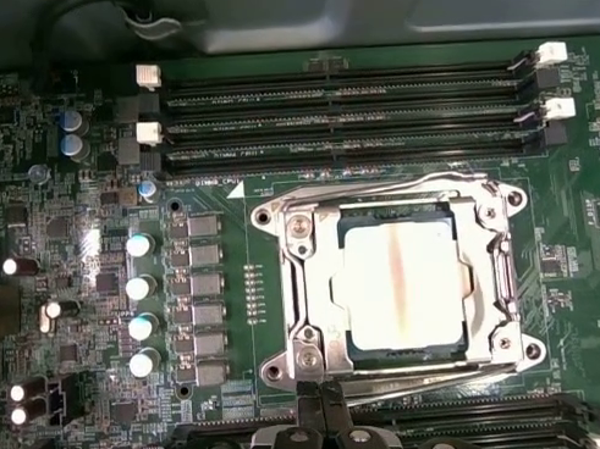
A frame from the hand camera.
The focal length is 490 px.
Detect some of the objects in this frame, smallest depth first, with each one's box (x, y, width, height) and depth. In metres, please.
silver cylindrical capacitor: [10, 398, 38, 28]; 0.159 m
silver cylindrical capacitor: [45, 300, 34, 20]; 0.161 m
silver cylindrical capacitor: [9, 376, 39, 27]; 0.163 m
silver cylindrical capacitor: [1, 257, 39, 20]; 0.163 m
silver cylindrical capacitor: [130, 348, 31, 30]; 0.164 m
silver cylindrical capacitor: [128, 312, 31, 30]; 0.165 m
silver cylindrical capacitor: [126, 275, 32, 26]; 0.166 m
silver cylindrical capacitor: [126, 233, 29, 24]; 0.168 m
silver cylindrical capacitor: [137, 179, 21, 22]; 0.171 m
silver cylindrical capacitor: [60, 134, 30, 28]; 0.172 m
silver cylindrical capacitor: [59, 110, 30, 27]; 0.173 m
black memory slot: [163, 133, 378, 45]; 0.178 m
black memory slot: [165, 88, 362, 36]; 0.179 m
black memory slot: [167, 62, 349, 38]; 0.179 m
black memory slot: [169, 112, 352, 38]; 0.180 m
black memory slot: [166, 84, 353, 39]; 0.180 m

